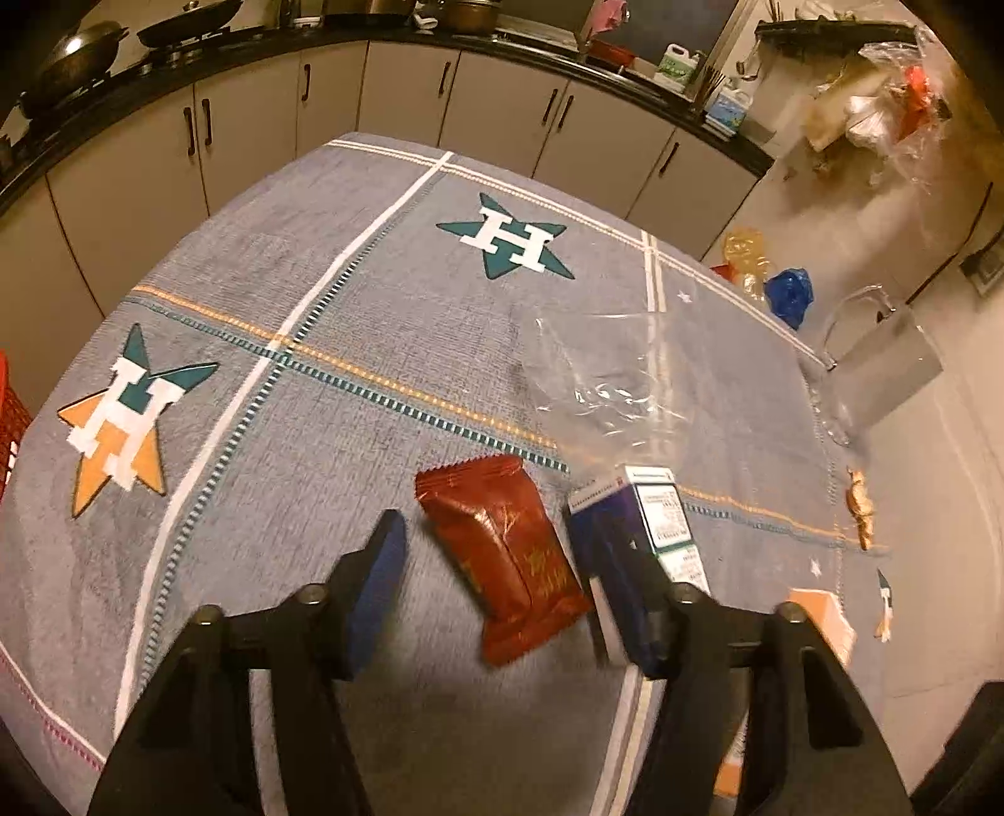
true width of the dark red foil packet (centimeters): 3.6
